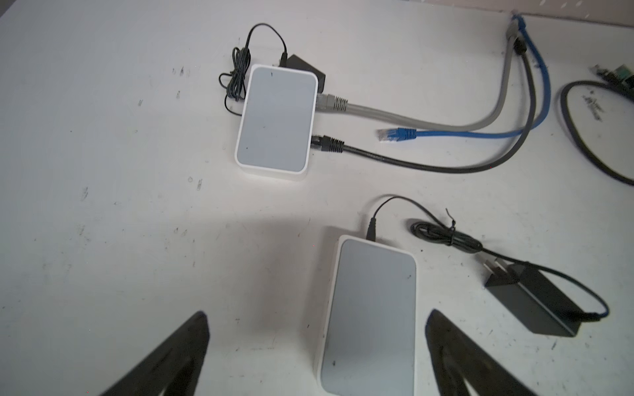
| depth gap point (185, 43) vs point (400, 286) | 0.118 m |
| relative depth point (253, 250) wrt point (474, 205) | -0.043 m |
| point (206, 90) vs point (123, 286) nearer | point (123, 286) |
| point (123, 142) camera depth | 0.228 m |
